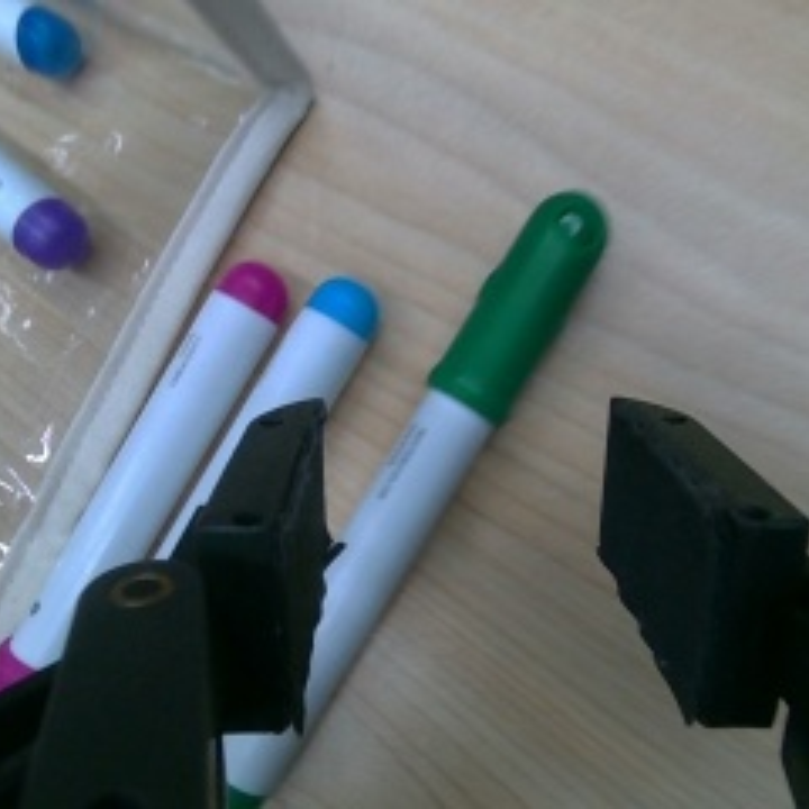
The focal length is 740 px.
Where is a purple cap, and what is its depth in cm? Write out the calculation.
Location: (48, 230)
Edge pixels: (52, 200), (52, 267)
Size in the image = 267 - 200 = 67 px
Physical size ≈ 1.4 cm
Distance = focal length * physical size / size in the image = 740 * 1.4 / 67 = 15.5 cm
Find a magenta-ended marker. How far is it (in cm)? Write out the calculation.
Location: (224, 345)
Edge pixels: (105, 474), (169, 512)
Size in the image = sqrt((169 - 105)^2 + (512 - 474)^2) = 74 px
Physical size ≈ 1.5 cm
Distance = focal length * physical size / size in the image = 740 * 1.5 / 74 = 15.0 cm
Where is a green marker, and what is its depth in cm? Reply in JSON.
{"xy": [530, 291], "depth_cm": 13.8}
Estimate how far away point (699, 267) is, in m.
0.147
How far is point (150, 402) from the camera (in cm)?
14.6
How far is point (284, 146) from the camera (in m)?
0.163
